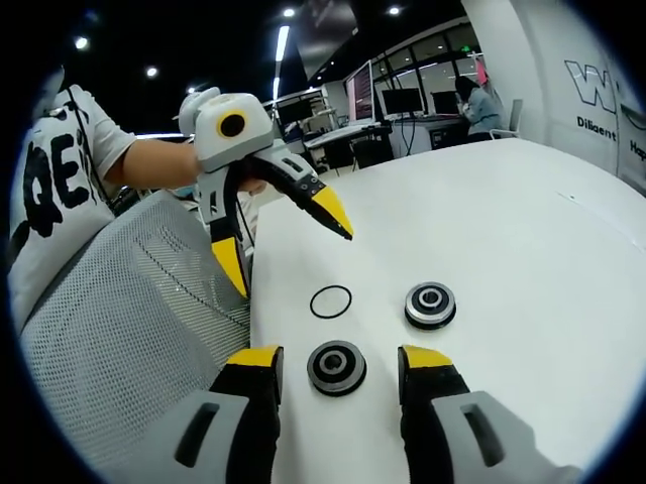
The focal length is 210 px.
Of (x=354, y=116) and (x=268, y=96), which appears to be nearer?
(x=354, y=116)

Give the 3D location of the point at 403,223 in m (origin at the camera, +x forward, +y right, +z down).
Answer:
(0.294, 0.102, -0.034)

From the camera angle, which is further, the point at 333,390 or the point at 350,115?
the point at 350,115

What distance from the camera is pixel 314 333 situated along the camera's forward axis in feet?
0.60

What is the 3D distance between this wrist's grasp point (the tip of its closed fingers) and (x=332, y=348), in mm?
24

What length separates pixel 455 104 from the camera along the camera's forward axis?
208.7 centimetres

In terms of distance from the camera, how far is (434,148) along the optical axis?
173.8cm

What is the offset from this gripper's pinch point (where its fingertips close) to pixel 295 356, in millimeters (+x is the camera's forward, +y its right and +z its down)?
(41, -36, 33)

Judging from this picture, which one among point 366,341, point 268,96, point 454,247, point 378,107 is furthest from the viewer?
point 268,96

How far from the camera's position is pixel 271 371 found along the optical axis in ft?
0.26

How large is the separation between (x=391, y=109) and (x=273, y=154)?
8.166 feet

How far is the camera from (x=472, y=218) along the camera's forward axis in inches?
10.01

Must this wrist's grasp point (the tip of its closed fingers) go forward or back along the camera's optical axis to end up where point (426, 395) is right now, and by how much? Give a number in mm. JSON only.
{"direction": "back", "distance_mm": 68}

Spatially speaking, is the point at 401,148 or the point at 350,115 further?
the point at 401,148

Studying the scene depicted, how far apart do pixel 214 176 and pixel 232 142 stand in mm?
39

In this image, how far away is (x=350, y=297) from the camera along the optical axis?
0.21 meters

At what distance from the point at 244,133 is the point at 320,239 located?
0.19 m

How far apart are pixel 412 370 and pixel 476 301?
0.401 ft

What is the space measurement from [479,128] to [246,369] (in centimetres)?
230.7

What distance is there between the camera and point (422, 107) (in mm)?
2068

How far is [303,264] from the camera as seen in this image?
278 millimetres

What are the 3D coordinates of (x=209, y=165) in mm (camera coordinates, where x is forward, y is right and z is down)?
(166, -115, -76)

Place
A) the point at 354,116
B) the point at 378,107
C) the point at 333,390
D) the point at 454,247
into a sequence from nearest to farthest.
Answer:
the point at 333,390, the point at 454,247, the point at 378,107, the point at 354,116

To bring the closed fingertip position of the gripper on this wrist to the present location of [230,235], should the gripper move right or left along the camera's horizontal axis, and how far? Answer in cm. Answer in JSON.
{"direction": "left", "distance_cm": 8.4}

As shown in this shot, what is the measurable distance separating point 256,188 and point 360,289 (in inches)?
6.56

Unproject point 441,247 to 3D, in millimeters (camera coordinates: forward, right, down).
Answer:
(228, 128, 1)

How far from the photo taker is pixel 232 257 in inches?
5.85
